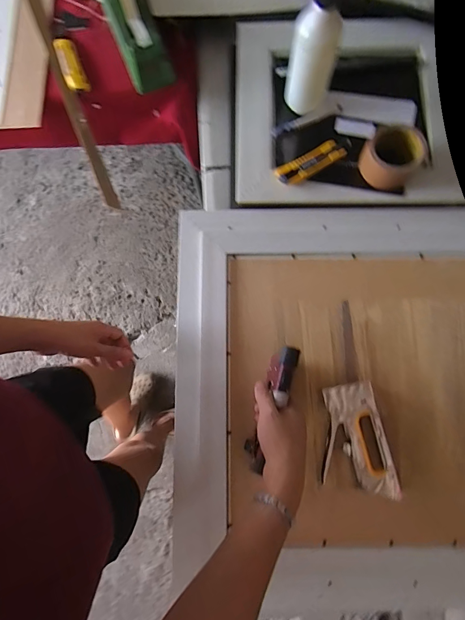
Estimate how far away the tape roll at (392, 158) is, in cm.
58.7
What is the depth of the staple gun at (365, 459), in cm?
53.0
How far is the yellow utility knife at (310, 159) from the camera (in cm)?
61.0
